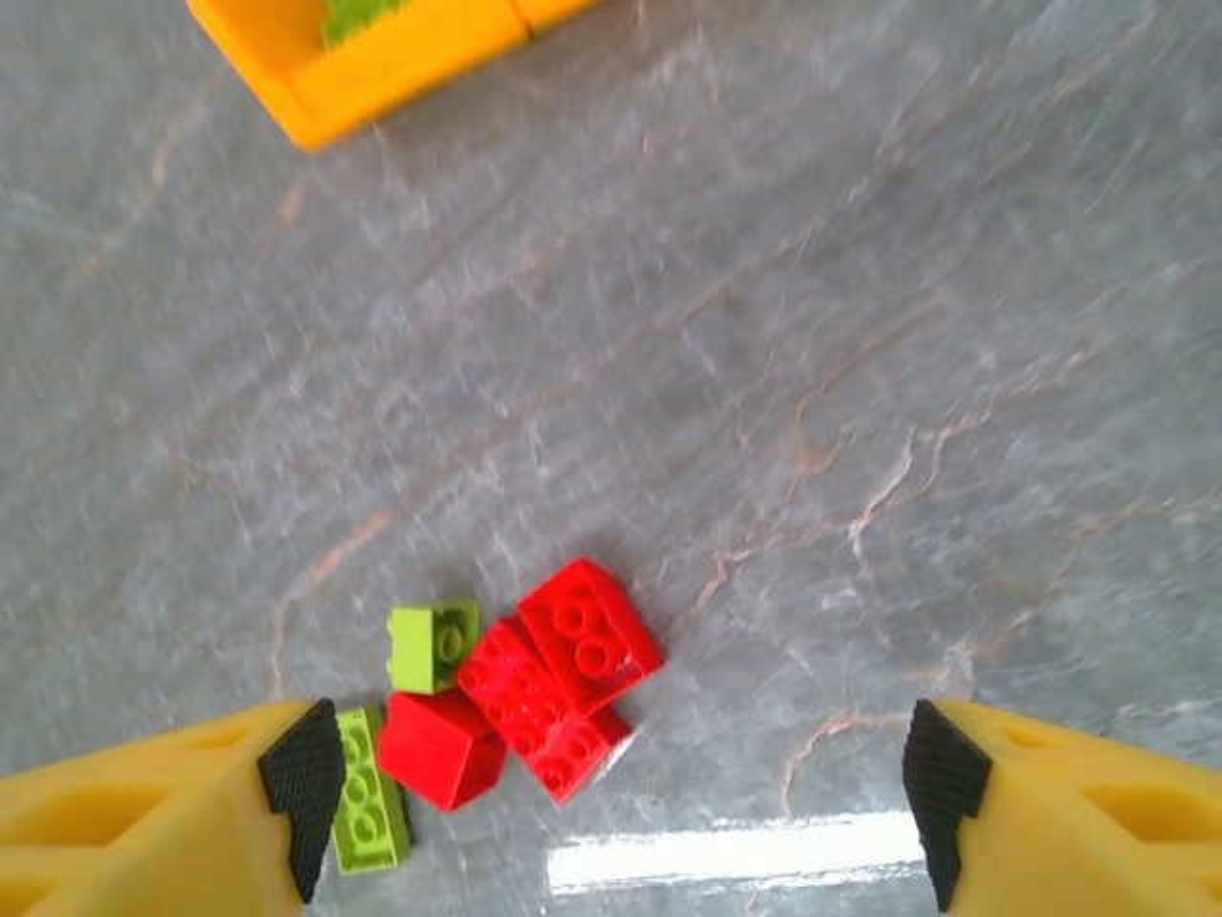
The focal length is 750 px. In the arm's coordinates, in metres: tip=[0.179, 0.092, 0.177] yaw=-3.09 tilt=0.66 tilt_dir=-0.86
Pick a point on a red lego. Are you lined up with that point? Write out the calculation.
Red lego: pixel (562, 746)
Where the gripper would land, going straight down: (844, 583)
Gap right in the picture ≈ -0.096 m
Gap up in the picture ≈ -0.061 m
Picture right, in the arm's axes = (cos(yaw), sin(yaw)) = (cos(-3.09), sin(-3.09)) = (-0.999, -0.052)
Picture up, in the arm's axes = (-sin(yaw), cos(yaw)) = (0.052, -0.999)
Move = gap right × picture right + gap up × picture up = -0.096 × (-0.999, -0.052) + (-0.061) × (0.052, -0.999) = (0.093, 0.066) m
New position = tip + move = (0.179, 0.092) + (0.093, 0.066) = (0.272, 0.158) m
Distance to move = √(0.093² + 0.066²) = 0.114 m
Lined up (within 0.02 m)? 0.114 ≥ 0.02, so no
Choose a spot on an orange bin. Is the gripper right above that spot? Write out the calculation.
Orange bin: pixel (316, 90)
Where the gripper would land, going straight down: (844, 583)
Gap right in the picture ≈ -0.205 m
Gap up in the picture ≈ 0.199 m
Picture right, in the arm's axes = (cos(yaw), sin(yaw)) = (cos(-3.09), sin(-3.09)) = (-0.999, -0.052)
Picture up, in the arm's axes = (-sin(yaw), cos(yaw)) = (0.052, -0.999)
Move = gap right × picture right + gap up × picture up = -0.205 × (-0.999, -0.052) + 0.199 × (0.052, -0.999) = (0.215, -0.188) m
New position = tip + move = (0.179, 0.092) + (0.215, -0.188) = (0.394, -0.096) m
Distance to move = √(0.215² + (-0.188)²) = 0.286 m
Lined up (within 0.02 m)? 0.286 ≥ 0.02, so no
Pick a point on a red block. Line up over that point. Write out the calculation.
Red block: pixel (440, 746)
Where the gripper would land, going straight down: (844, 583)
Gap right in the picture ≈ -0.140 m
Gap up in the picture ≈ -0.064 m
Picture right, in the arm's axes = (cos(yaw), sin(yaw)) = (cos(-3.09), sin(-3.09)) = (-0.999, -0.052)
Picture up, in the arm's axes = (-sin(yaw), cos(yaw)) = (0.052, -0.999)
Move = gap right × picture right + gap up × picture up = -0.140 × (-0.999, -0.052) + (-0.064) × (0.052, -0.999) = (0.137, 0.071) m
New position = tip + move = (0.179, 0.092) + (0.137, 0.071) = (0.316, 0.163) m
Distance to move = √(0.137² + 0.071²) = 0.154 m
Lined up before the move (within 0.02 m)? 0.154 ≥ 0.02, so no
